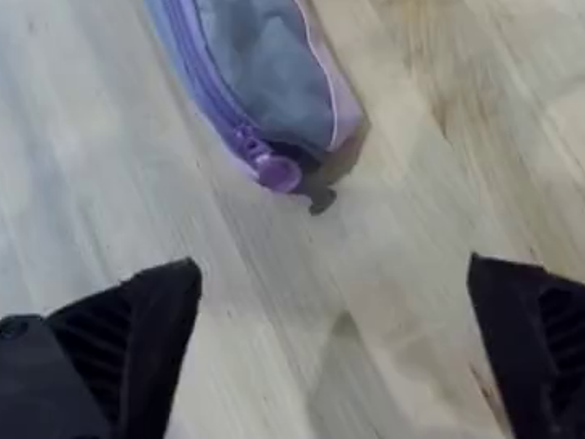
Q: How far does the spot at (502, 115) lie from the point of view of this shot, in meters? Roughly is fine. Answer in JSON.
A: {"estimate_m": 0.31}
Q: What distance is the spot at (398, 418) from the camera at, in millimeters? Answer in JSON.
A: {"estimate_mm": 311}
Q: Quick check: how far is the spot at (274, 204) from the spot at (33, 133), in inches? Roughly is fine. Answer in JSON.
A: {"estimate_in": 7}
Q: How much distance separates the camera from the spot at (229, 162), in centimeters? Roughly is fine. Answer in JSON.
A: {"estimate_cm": 36}
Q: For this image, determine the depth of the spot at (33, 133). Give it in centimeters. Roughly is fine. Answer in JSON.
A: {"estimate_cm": 42}
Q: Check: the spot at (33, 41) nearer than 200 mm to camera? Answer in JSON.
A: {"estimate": false}
